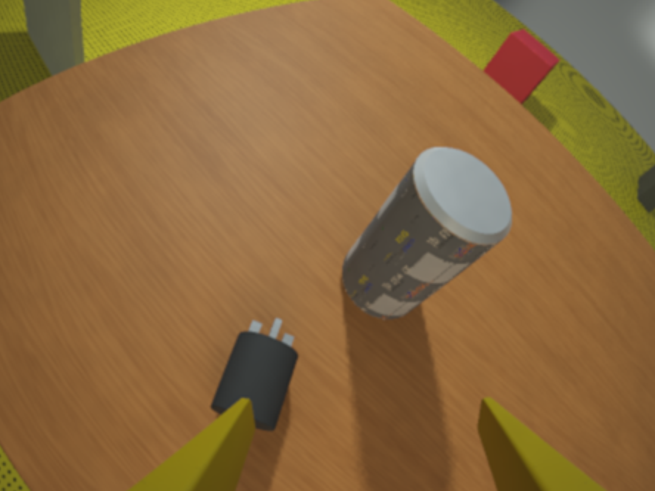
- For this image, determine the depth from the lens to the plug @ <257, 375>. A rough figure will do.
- approximately 200mm
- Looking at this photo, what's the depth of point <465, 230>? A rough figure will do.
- approximately 188mm
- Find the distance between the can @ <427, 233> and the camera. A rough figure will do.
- approximately 199mm
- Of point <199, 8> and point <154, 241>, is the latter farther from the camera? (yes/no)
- no
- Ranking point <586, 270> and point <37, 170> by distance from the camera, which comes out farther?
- point <586, 270>
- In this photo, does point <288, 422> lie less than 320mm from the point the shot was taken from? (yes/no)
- yes
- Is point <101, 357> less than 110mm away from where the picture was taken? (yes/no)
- no
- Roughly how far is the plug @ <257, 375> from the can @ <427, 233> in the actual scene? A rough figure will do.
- approximately 116mm
